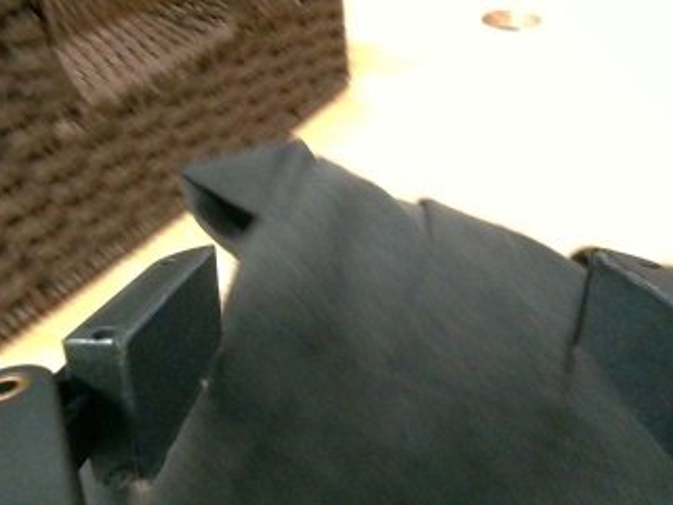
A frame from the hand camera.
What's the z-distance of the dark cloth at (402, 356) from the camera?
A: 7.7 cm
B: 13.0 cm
B
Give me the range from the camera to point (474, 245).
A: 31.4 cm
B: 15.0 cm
B
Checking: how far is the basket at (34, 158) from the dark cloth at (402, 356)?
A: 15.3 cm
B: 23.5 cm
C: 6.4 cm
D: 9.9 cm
A
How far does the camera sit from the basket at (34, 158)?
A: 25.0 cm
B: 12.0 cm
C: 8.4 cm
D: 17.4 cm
D
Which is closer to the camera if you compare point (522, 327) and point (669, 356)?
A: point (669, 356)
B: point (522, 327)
A
